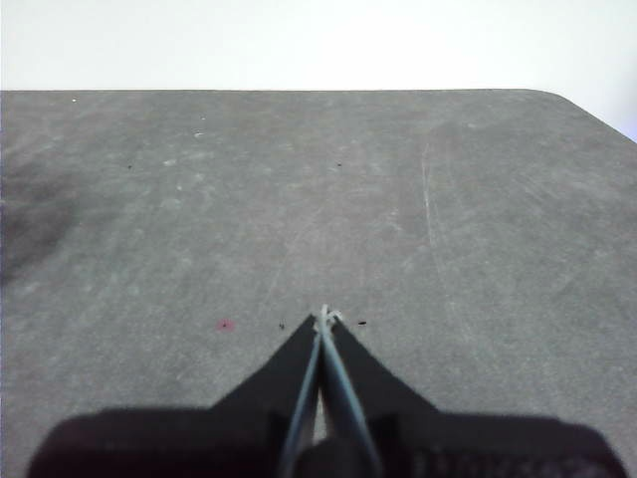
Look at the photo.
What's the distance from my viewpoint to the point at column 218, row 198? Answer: 43.6 cm
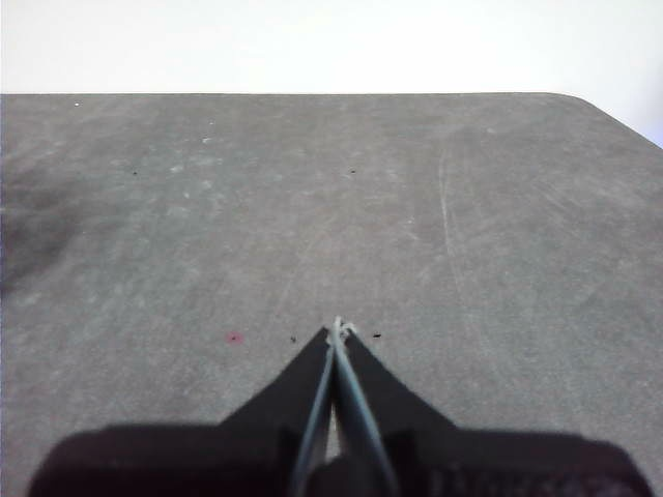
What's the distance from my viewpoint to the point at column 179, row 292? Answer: 33.2 cm
